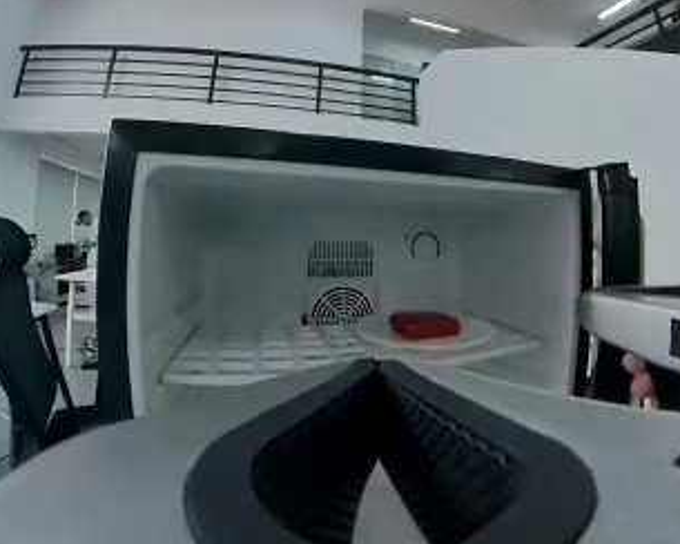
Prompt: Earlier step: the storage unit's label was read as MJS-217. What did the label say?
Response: The label said MJS-217.

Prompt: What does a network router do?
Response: Forwards data between networks

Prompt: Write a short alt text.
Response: A gripper faces an open fridge-like compartment with a red item on a plate inside.

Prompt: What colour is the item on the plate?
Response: Red

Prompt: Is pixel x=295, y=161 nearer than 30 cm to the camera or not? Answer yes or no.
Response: Yes

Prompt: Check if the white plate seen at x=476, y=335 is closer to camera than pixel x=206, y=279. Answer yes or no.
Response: Yes

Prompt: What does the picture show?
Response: A dark gripper points into an open, white-lined compartment where a red item sits on a plate on a wire shelf, with a railing and an office chair outside.

